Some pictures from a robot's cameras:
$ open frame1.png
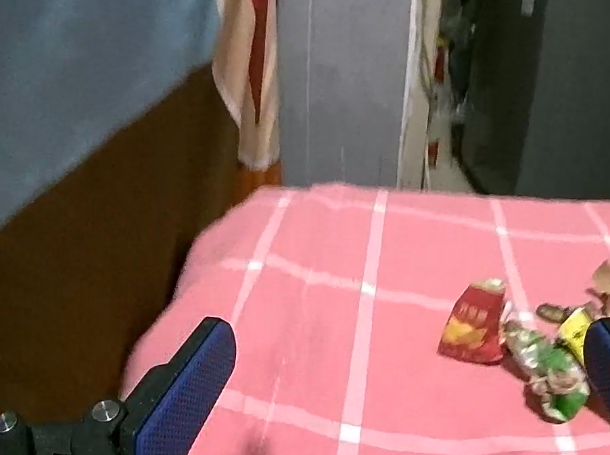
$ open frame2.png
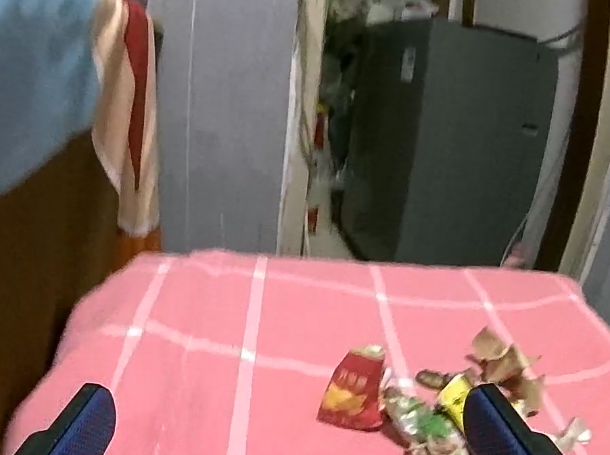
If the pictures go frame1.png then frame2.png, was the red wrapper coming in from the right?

yes

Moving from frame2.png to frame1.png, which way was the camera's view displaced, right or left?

left

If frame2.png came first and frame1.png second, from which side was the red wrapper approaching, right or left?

left

